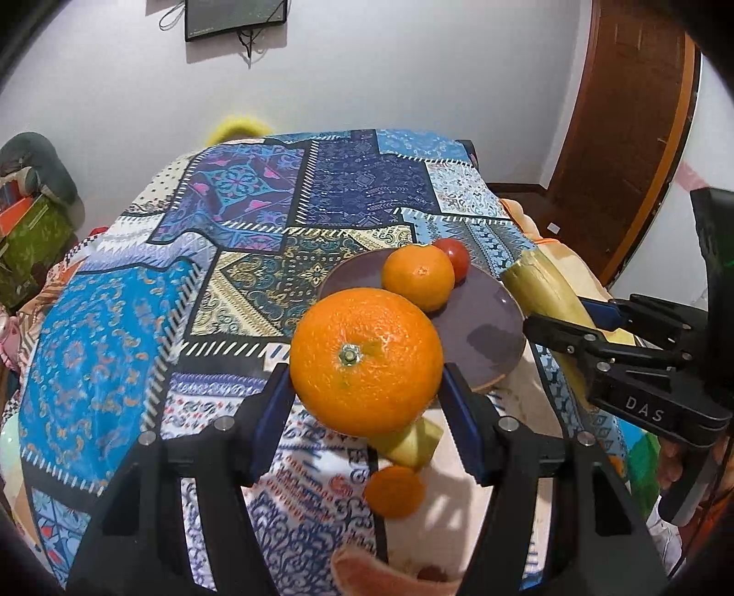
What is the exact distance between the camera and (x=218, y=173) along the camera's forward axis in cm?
36.2

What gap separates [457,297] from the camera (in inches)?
10.88

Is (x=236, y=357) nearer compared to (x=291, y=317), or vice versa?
(x=236, y=357)

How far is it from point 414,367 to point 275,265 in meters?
0.24

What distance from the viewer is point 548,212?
66.31 inches

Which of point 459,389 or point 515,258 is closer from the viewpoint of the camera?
point 459,389

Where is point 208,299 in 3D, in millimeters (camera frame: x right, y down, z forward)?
(-158, 3, 247)

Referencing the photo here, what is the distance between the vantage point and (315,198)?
38.9 cm

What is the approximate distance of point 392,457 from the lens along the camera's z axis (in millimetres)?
157

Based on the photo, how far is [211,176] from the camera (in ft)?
1.15

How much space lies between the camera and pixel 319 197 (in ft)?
1.28

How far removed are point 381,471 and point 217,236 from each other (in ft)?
0.98

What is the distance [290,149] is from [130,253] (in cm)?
33.5

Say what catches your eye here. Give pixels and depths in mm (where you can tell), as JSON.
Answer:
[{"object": "large orange", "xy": [365, 361], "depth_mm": 94}, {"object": "patchwork cloth", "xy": [114, 321]}]

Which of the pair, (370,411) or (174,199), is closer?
(370,411)

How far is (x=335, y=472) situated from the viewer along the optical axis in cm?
15.9

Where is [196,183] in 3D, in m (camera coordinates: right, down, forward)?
(-0.245, -0.161, 0.326)

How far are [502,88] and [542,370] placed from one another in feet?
5.45
